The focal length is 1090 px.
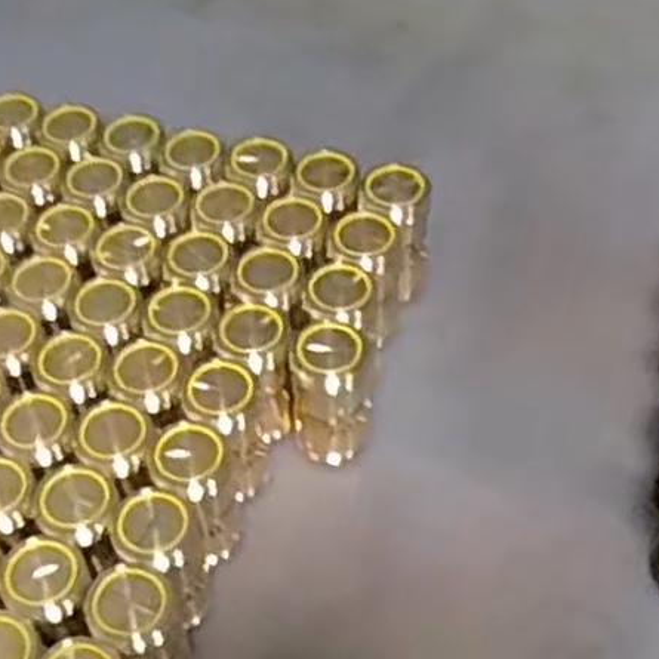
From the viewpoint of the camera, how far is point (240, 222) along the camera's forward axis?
19.19 inches

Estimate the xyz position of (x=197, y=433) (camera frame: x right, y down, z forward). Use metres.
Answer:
(-0.050, 0.039, 0.410)

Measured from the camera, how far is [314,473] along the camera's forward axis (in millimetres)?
469

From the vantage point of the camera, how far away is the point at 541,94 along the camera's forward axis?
2.031 ft

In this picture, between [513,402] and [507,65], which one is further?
[507,65]

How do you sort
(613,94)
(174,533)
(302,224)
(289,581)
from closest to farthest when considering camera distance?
(174,533) → (289,581) → (302,224) → (613,94)

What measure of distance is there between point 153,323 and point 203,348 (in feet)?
0.08

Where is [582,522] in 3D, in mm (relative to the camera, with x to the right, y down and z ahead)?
(104, 79, 453)

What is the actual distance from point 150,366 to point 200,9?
0.30 m

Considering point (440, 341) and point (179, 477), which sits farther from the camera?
point (440, 341)

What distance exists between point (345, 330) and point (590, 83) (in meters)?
0.26

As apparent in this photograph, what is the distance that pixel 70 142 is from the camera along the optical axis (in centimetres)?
51.9

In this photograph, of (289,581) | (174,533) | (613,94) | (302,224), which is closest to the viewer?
(174,533)

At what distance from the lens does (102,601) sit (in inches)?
14.40

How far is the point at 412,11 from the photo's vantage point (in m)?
0.66

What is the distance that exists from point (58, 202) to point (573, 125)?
0.28m

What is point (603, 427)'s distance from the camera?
0.48m

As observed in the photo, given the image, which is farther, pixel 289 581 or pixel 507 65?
pixel 507 65

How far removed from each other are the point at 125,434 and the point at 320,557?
9.7 centimetres

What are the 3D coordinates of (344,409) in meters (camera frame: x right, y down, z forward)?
(0.006, 0.033, 0.445)

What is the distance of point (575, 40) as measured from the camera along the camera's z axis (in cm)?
63.9

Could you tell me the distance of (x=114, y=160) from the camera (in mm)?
514

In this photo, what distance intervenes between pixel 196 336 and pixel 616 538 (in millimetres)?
189
